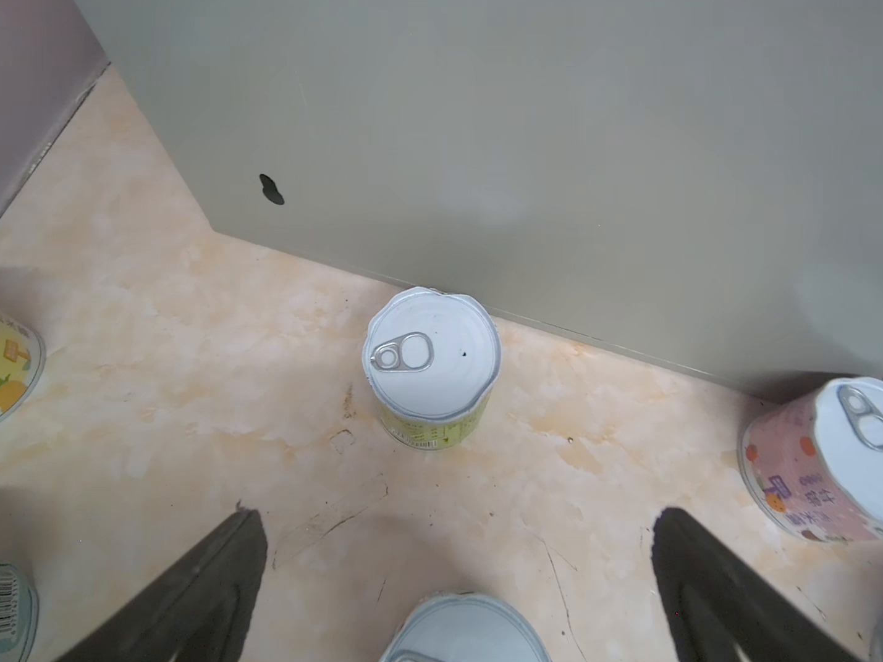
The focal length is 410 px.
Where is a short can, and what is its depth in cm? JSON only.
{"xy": [432, 342], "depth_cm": 22.6}
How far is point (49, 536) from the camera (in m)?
0.222
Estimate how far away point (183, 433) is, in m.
0.252
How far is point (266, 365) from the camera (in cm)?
27.7
